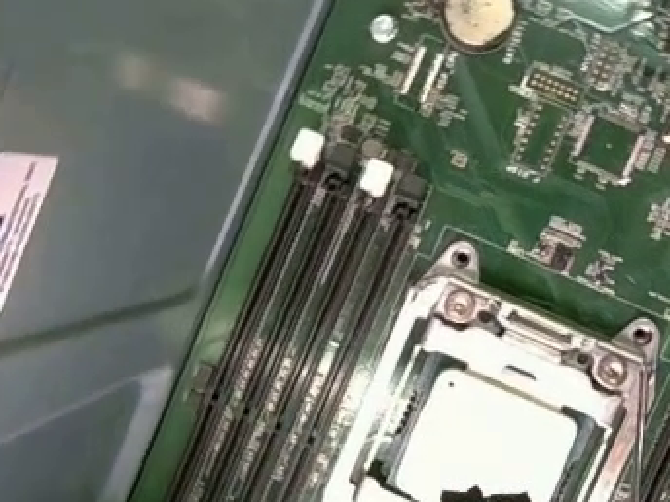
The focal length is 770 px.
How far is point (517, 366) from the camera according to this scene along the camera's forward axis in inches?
8.27

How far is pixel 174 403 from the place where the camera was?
237 millimetres

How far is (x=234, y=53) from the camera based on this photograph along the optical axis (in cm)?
17.9

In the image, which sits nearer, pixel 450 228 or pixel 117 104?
pixel 117 104

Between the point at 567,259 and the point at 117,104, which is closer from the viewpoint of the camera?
the point at 117,104

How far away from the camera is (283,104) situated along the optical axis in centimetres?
22.3

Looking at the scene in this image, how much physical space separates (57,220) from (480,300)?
0.116 metres

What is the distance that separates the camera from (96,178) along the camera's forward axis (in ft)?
0.477

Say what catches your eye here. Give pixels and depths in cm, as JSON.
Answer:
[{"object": "green motherboard", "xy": [635, 137], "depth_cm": 20.7}, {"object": "cpu cover", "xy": [526, 329], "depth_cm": 20.9}]

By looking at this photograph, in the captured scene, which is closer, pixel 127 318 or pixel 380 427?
pixel 127 318

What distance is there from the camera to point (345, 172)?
20.6 centimetres

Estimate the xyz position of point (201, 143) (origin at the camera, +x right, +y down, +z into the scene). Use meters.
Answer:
(-0.030, -0.025, 0.183)

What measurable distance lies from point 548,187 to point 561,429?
6.7 cm

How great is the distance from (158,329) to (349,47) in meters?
0.094

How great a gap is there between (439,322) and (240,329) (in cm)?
5.8

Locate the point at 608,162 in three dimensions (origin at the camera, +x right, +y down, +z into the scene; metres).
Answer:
(0.077, -0.025, 0.209)

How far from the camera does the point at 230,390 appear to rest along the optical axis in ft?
0.759

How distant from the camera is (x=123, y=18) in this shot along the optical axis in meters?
0.129
